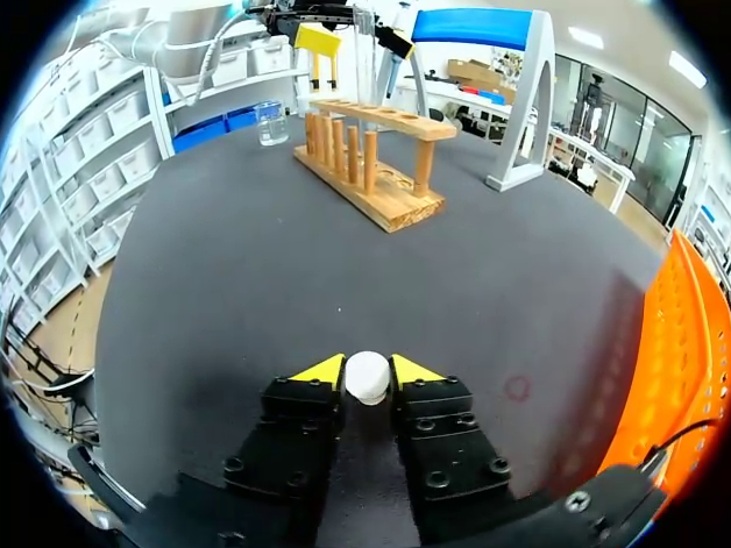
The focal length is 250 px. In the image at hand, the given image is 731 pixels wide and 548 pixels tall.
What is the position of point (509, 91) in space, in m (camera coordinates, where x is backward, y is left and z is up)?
(-2.059, -1.819, 2.310)

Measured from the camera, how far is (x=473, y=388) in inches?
4.50

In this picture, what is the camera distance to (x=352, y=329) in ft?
0.469

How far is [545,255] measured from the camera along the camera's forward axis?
0.184 meters

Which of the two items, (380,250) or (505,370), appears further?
(380,250)

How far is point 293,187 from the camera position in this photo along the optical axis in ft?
0.874

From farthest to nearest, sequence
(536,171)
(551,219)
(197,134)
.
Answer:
1. (197,134)
2. (536,171)
3. (551,219)

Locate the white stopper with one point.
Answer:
(367, 376)

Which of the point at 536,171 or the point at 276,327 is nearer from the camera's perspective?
the point at 276,327

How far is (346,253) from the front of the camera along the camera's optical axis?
18.8cm

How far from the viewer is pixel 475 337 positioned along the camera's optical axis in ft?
0.445

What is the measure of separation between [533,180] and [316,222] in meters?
0.333

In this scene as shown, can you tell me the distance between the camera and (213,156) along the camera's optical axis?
40.3 centimetres

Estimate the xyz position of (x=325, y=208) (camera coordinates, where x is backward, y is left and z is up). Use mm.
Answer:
(-232, 39, 63)

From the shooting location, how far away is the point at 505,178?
0.255 m

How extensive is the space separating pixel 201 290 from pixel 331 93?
24.44 inches

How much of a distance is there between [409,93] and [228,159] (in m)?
2.864

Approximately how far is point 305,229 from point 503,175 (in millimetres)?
241
